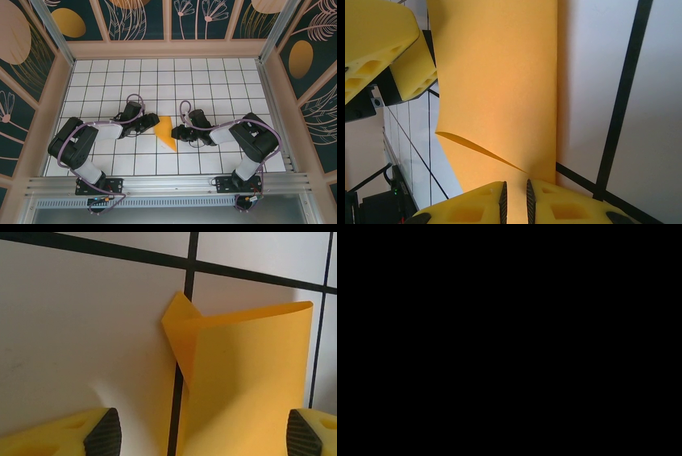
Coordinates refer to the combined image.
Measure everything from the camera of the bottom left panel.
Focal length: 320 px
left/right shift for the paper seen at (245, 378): 1.4 cm to the right
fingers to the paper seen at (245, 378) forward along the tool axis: 1.8 cm
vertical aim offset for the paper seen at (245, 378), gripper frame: 0.2 cm up
